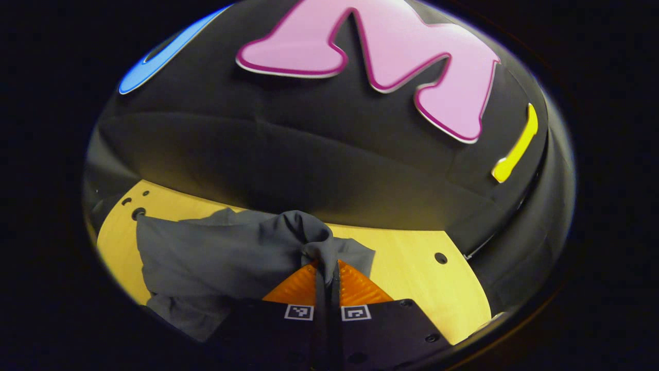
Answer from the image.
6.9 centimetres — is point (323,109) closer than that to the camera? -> no
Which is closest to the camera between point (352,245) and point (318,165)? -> point (318,165)
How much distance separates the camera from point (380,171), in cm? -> 24.0
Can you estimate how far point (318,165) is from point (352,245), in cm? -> 19.0
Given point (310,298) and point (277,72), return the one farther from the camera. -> point (277,72)
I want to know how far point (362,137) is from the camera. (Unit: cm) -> 19.4
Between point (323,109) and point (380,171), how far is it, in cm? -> 13.4
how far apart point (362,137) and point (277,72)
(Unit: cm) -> 13.4
